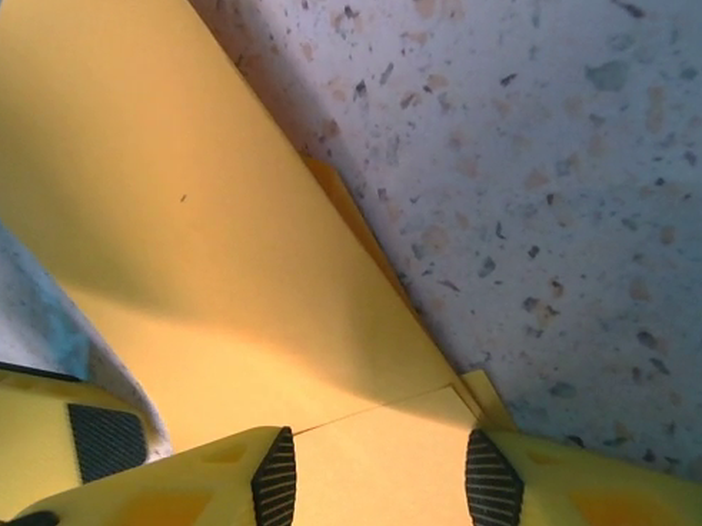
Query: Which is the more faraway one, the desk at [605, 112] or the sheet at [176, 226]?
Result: The sheet.
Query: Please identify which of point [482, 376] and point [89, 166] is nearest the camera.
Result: Point [482, 376].
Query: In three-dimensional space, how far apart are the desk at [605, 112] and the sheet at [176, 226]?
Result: 0.087 m.
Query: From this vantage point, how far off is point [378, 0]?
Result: 0.076 m.
